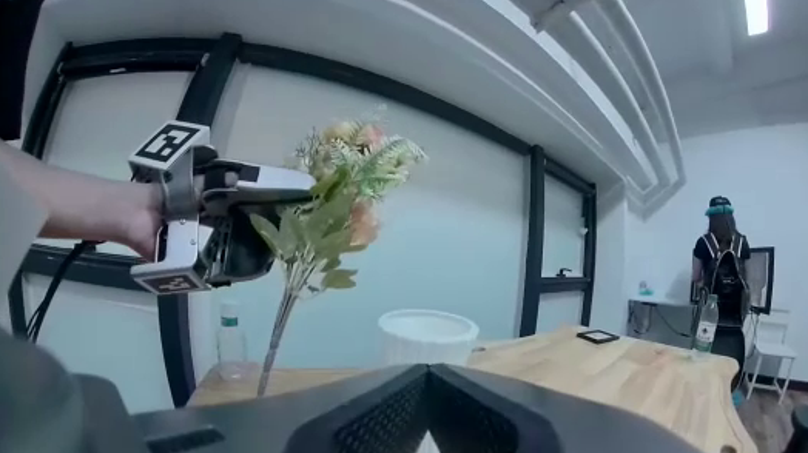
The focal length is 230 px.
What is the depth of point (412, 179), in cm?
102.2
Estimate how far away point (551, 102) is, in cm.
102.4
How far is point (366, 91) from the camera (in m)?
0.899
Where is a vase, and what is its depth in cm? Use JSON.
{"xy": [432, 324], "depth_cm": 18.7}
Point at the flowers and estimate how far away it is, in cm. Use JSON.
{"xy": [343, 179], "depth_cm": 20.9}
